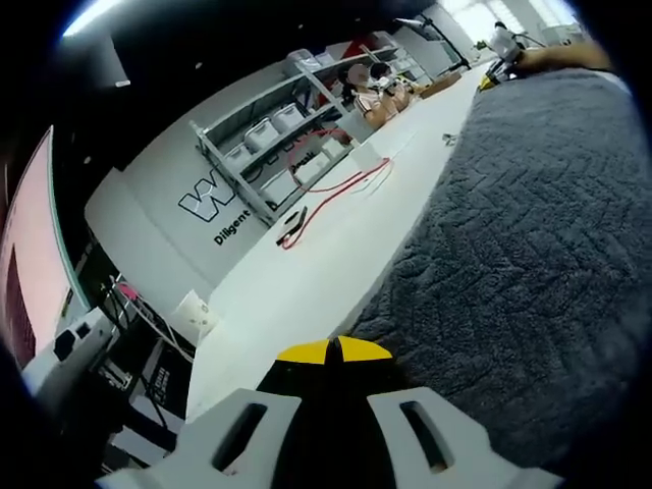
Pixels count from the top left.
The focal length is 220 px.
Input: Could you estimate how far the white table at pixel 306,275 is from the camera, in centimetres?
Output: Approximately 25.6 centimetres.
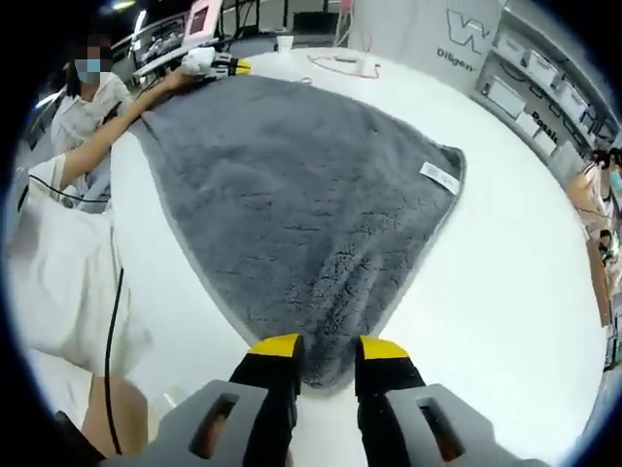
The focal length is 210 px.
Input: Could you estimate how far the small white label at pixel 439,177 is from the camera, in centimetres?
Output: Approximately 20.8 centimetres.
